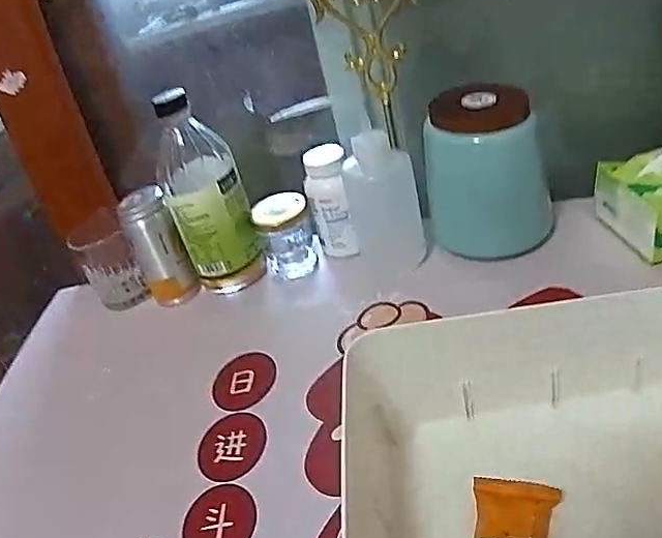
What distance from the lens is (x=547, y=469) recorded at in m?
0.369

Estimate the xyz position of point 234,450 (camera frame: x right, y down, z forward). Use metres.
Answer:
(-0.074, 0.132, 0.455)

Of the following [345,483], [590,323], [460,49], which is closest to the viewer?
[345,483]

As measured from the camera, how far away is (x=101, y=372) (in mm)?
578

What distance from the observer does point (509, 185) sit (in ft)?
1.702

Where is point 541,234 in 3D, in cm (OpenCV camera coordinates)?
(18.8, -3.4, 55.3)

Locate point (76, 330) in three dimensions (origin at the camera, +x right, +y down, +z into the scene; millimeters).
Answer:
(-277, 57, 648)

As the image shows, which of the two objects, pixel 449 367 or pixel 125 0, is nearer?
pixel 449 367

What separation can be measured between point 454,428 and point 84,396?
1.135ft

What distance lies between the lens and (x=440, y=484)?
383 mm

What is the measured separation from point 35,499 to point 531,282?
458mm

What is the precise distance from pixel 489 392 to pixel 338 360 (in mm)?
141

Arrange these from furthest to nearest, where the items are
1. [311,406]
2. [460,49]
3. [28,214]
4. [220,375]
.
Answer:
1. [28,214]
2. [460,49]
3. [220,375]
4. [311,406]

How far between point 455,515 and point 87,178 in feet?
1.673

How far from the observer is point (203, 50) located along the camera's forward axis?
590 mm

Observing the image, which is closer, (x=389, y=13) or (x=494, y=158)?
(x=494, y=158)

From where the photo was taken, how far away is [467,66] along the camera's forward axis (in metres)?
0.590

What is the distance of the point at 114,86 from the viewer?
613 mm

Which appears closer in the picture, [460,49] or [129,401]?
[129,401]

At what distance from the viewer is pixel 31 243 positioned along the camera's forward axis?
0.773 m

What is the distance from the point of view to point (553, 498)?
1.119ft

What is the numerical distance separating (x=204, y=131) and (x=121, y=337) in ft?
0.714

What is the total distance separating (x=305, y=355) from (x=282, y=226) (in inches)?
5.21
